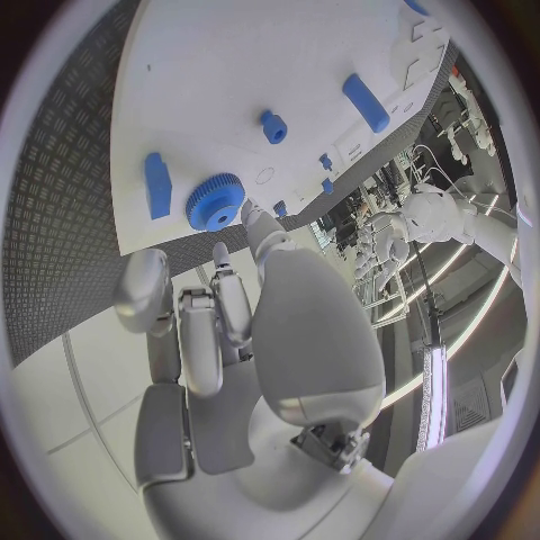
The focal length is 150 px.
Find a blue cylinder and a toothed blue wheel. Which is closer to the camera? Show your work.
Blue cylinder: at (275, 128), depth ≈ 7.3 cm
Toothed blue wheel: at (218, 199), depth ≈ 12.5 cm
Depths: 7.3 < 12.5
Answer: blue cylinder
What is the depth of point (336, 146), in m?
0.18
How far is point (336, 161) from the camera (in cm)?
22.9
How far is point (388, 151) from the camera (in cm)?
33.0
